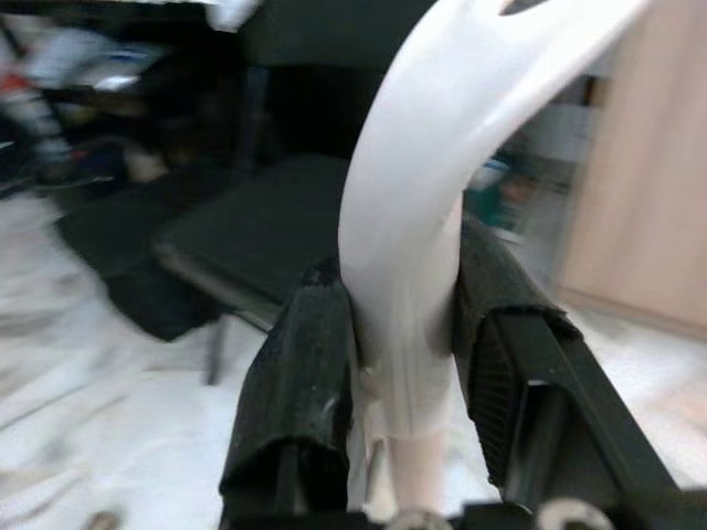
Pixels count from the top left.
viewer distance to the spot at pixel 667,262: 31.8 inches.
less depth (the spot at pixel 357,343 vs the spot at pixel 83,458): The spot at pixel 357,343.
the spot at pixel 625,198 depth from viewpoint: 30.8 inches.
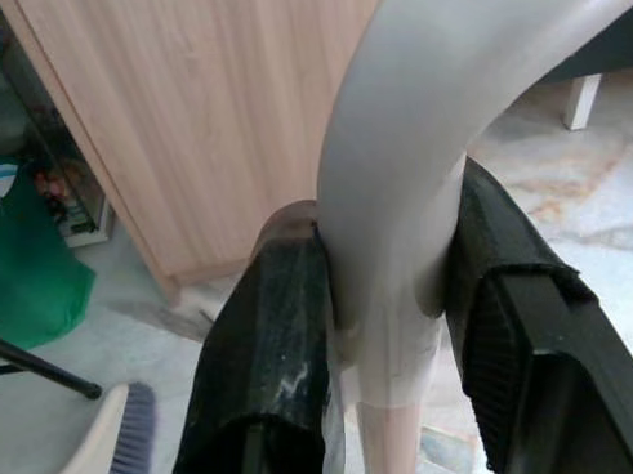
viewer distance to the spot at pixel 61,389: 35.3 inches.
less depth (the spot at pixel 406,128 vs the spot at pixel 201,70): The spot at pixel 406,128.
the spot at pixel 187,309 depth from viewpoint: 38.2 inches.
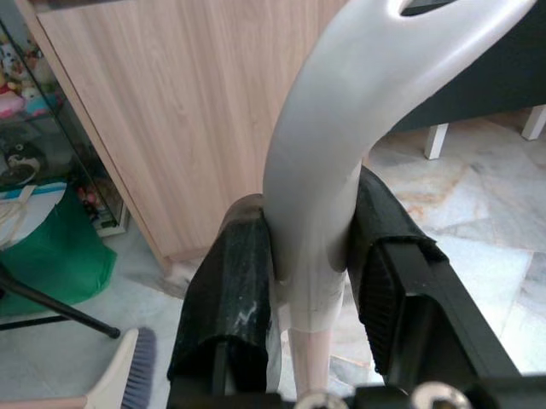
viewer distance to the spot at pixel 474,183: 44.1 inches.
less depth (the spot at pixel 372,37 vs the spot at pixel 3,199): The spot at pixel 372,37.
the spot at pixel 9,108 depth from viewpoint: 32.9 inches.
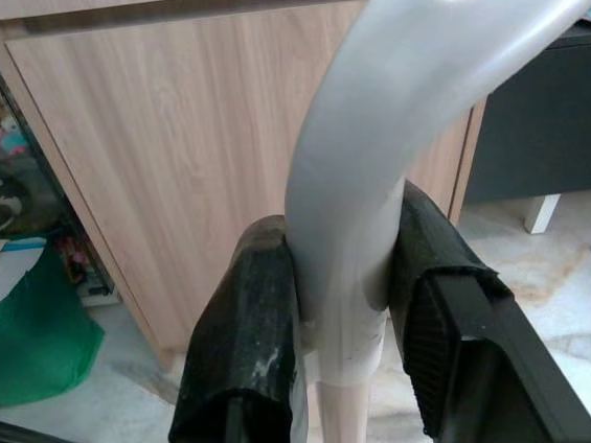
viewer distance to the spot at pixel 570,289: 37.9 inches.
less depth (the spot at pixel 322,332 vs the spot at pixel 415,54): The spot at pixel 415,54.
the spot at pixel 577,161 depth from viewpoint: 33.2 inches.
